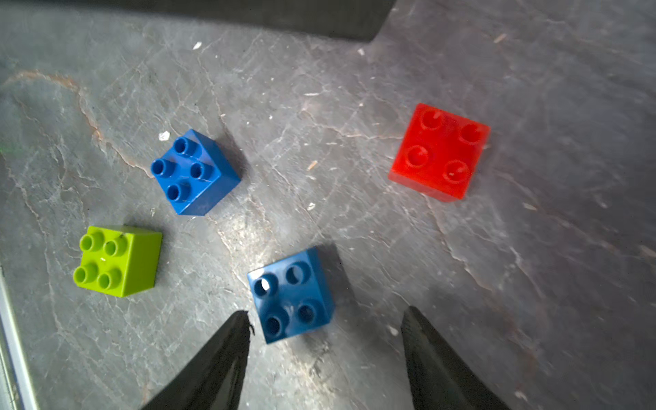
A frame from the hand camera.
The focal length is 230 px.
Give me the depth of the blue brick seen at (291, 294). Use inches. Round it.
Approx. 4in

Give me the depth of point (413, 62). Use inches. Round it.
Approx. 5in

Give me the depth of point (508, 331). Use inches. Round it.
Approx. 4in

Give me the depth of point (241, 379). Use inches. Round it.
Approx. 4in

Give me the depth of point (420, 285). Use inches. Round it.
Approx. 4in

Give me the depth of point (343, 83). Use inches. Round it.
Approx. 5in

